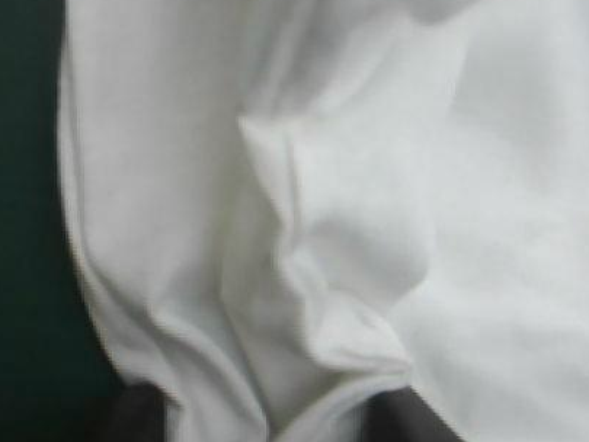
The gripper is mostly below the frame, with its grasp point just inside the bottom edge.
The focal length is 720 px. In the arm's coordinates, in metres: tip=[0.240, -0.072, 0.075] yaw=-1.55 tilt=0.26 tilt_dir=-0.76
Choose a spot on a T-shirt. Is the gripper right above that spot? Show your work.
T-shirt: at (533, 223)
Going straight down, the gripper lands at: (274, 433)
Gap right in the picture ≈ 0.046 m
Gap up in the picture ≈ 0.033 m
Picture right, in the arm's axes = (cos(yaw), sin(yaw)) = (cos(-1.55), sin(-1.55)) = (0.021, -1.000)
Picture up, in the arm's axes = (-sin(yaw), cos(yaw)) = (1.000, 0.021)
Move = gap right · picture right + gap up · picture up = 0.046 · (0.021, -1.000) + 0.033 · (1.000, 0.021) = (0.034, -0.045) m
New position = tip + move = (0.240, -0.072) + (0.034, -0.045) = (0.274, -0.117) m
Length of the move = √(0.034² + (-0.045)²) = 0.056 m
Lined up (within 0.02 m)? 0.056 ≥ 0.02, so no
